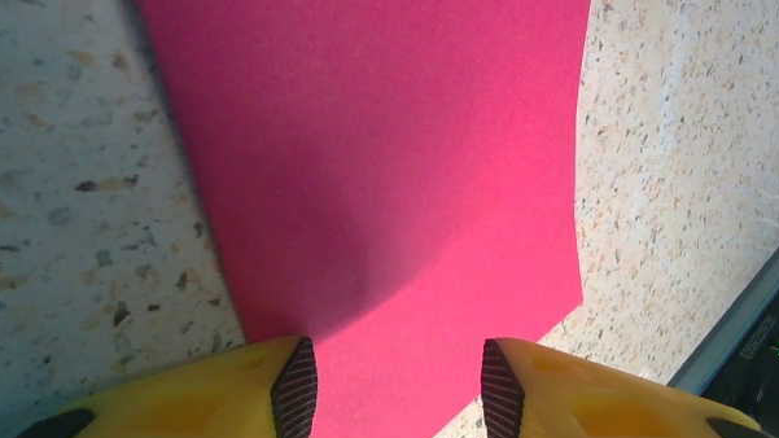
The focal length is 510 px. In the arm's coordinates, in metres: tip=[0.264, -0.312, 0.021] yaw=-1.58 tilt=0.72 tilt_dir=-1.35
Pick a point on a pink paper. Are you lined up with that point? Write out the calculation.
Pink paper: at (368, 27)
Spot straight below the gripper: (363, 334)
Gap right in the image ≈ 0.001 m
Gap up in the image ≈ 0.059 m
Image right, in the arm's axes = (cos(yaw), sin(yaw)) = (cos(-1.58), sin(-1.58)) = (-0.009, -1.000)
Image up, in the arm's axes = (-sin(yaw), cos(yaw)) = (1.000, -0.009)
Move = gap right × image right + gap up × image up = 0.001 × (-0.009, -1.000) + 0.059 × (1.000, -0.009) = (0.059, -0.002) m
Goal = tip + move = (0.264, -0.312) + (0.059, -0.002) = (0.323, -0.314) m
Length of the move = √(0.059² + (-0.002)²) = 0.059 m
Lined up (within 0.02 m)? 0.059 ≥ 0.02, so no
